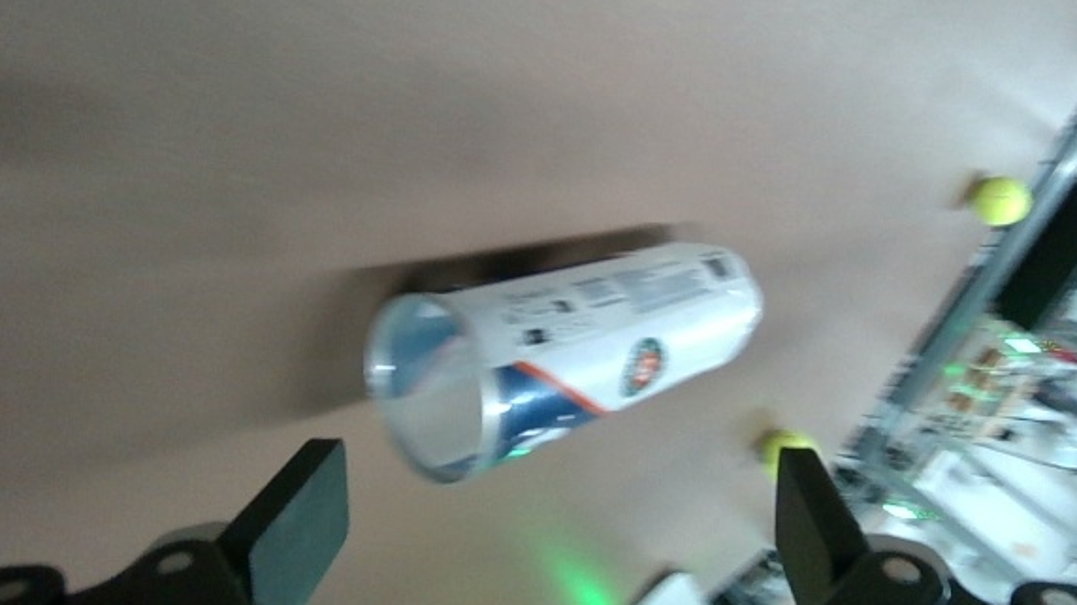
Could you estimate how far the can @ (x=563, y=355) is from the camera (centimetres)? 29.0
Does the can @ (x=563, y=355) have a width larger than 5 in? No.
